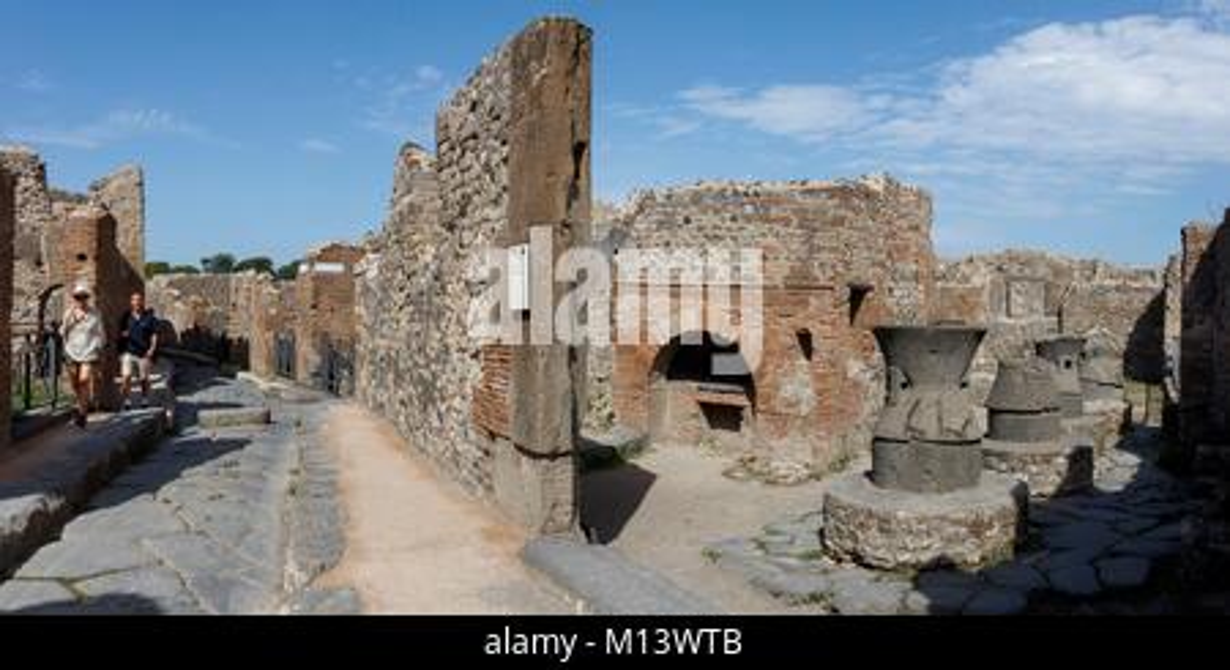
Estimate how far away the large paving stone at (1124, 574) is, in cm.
680.5
